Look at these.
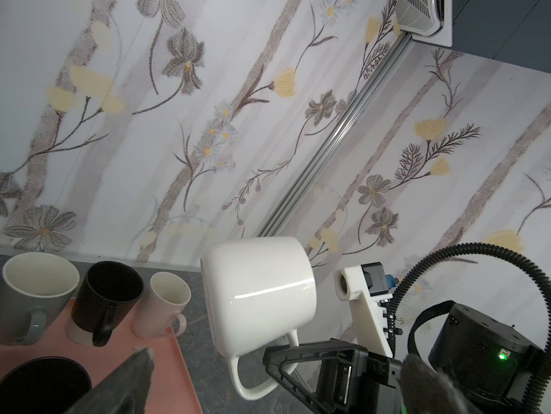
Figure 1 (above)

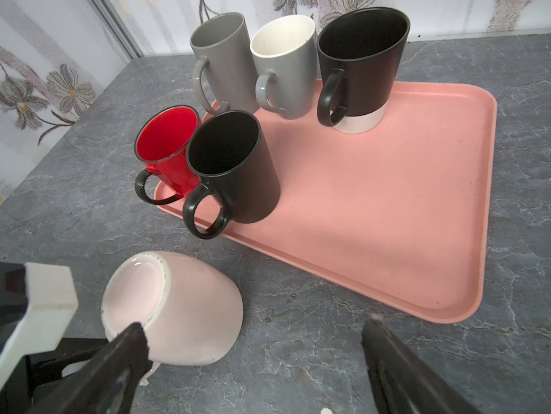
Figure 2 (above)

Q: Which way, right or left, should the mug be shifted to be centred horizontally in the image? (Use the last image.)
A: left
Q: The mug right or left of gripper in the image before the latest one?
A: left
